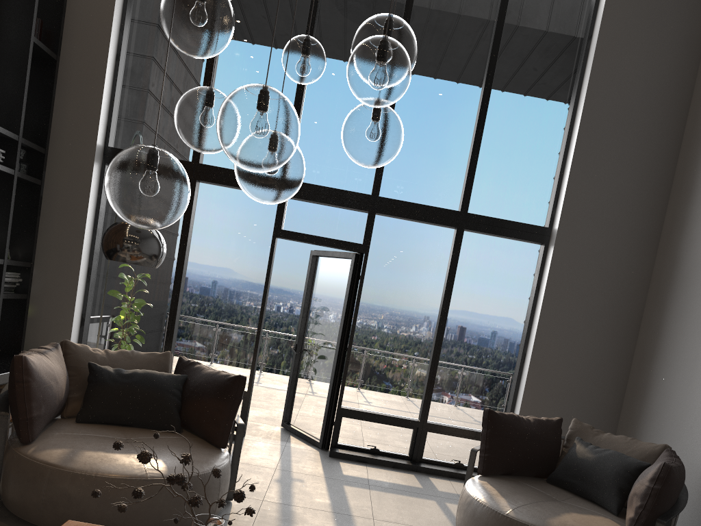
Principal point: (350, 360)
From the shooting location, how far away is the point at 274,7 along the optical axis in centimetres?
558

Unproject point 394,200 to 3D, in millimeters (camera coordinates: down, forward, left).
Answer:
(-1513, 5657, -417)

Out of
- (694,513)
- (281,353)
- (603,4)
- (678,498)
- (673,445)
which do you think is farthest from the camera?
(281,353)

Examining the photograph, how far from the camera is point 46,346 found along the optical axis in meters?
3.89

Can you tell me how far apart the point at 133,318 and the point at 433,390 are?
3.04m

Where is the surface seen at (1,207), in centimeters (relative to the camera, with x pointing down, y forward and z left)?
(-128, 500, 291)

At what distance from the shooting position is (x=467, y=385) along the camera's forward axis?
5.95 m

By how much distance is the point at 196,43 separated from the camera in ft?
6.29

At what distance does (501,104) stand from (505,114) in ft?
0.32

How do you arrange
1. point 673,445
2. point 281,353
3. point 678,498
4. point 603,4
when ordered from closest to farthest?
point 678,498
point 673,445
point 603,4
point 281,353

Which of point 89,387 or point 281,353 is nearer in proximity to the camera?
point 89,387

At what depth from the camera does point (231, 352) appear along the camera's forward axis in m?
5.90

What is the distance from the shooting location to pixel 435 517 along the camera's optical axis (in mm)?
4572

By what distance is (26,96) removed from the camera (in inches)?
195

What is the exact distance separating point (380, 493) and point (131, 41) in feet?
15.5

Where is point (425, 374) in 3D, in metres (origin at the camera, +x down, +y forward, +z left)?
(0.14, 5.94, -0.74)

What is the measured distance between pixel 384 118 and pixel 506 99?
409cm

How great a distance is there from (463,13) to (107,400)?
470cm

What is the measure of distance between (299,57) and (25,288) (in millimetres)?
4378

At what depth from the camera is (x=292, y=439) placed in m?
6.18

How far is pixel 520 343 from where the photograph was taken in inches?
233

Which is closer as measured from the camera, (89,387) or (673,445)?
(89,387)

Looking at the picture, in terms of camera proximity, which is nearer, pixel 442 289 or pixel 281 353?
pixel 442 289
